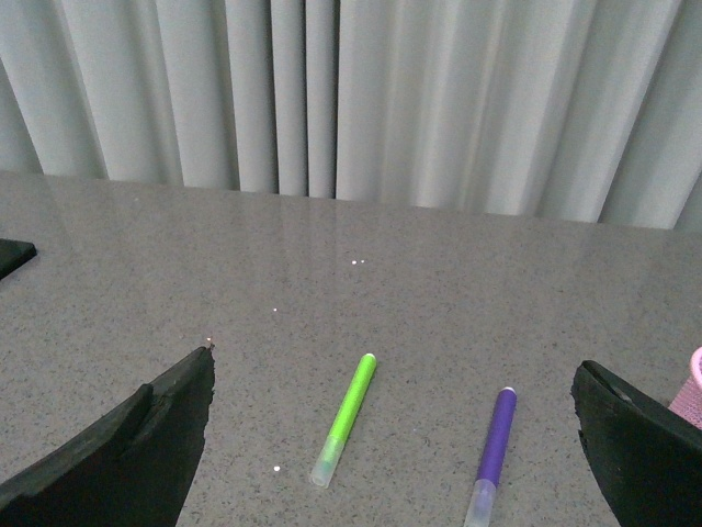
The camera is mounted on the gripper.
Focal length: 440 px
the surface at (695, 141) observed depth	0.613 m
Distance (the surface at (35, 270), the surface at (394, 289))	0.443 m
the surface at (397, 412) depth from viewpoint	0.372 m
the surface at (224, 220) z-depth	0.667 m
nearer the camera, the surface at (394, 289) or the surface at (395, 108)	the surface at (394, 289)
the surface at (224, 220) / the surface at (177, 43) distance	0.265 m
sensor-to-surface at (35, 270) distance	0.538 m
